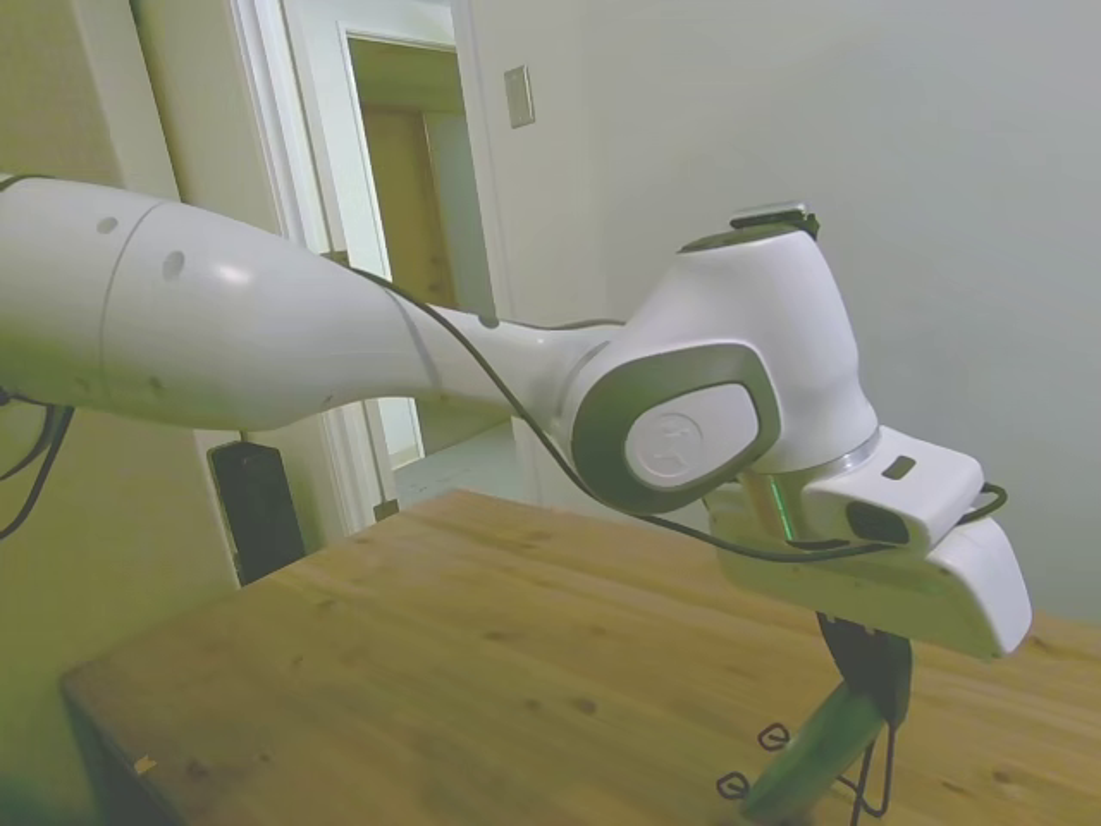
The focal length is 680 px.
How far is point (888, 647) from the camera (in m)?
0.424
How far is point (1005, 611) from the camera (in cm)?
34.6
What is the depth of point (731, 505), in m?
0.467
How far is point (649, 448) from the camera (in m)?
0.341
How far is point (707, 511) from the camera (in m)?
0.490
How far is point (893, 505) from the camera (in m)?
0.347
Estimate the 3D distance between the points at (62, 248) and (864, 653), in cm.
49.5
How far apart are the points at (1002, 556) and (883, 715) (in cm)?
16.8
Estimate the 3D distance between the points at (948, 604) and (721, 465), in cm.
14.7
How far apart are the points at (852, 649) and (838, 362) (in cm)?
21.0
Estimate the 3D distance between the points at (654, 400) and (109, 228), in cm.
25.9
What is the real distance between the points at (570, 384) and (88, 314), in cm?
22.6
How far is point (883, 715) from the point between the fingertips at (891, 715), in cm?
1.6
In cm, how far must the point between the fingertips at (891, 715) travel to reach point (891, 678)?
5.2
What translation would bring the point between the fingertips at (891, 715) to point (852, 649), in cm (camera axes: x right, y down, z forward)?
-3.5, -5.1, -1.8
